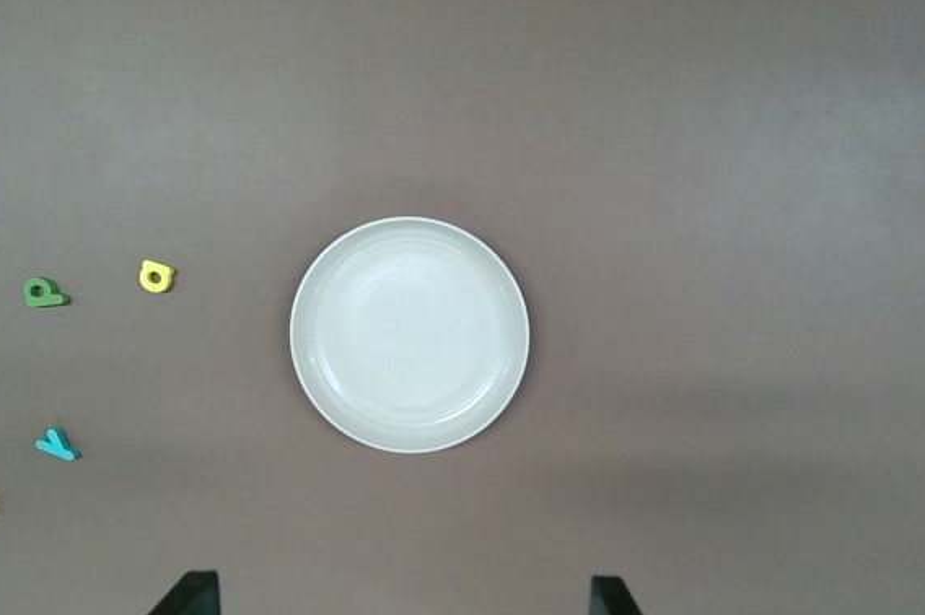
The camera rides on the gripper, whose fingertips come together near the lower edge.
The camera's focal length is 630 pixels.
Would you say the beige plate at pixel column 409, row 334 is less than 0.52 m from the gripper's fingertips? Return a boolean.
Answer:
true
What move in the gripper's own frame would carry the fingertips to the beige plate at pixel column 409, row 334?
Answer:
0.022 m to the left, 0.038 m up, 0.386 m forward
